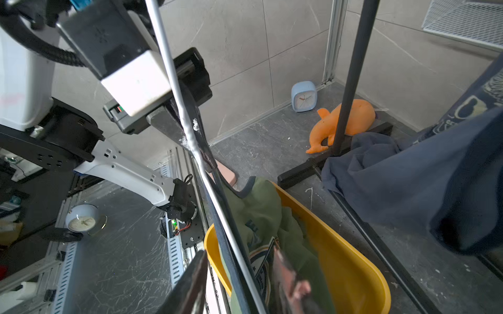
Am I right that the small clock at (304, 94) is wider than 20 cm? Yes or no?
No
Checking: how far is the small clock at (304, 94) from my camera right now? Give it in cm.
~65.5 cm
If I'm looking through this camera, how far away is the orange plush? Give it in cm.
~53.4 cm
